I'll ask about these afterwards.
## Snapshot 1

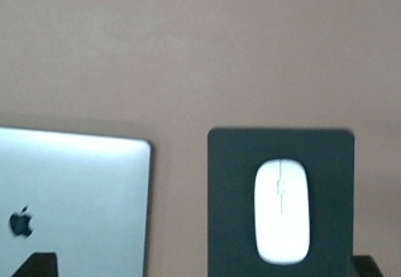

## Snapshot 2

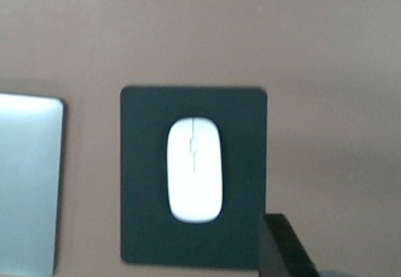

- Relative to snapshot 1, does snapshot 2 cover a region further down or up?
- Down
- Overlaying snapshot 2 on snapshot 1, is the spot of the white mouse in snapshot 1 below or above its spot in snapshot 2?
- Below
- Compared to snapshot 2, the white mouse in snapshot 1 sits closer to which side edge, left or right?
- Right
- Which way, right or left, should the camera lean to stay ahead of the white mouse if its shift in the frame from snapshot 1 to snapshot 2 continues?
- Left
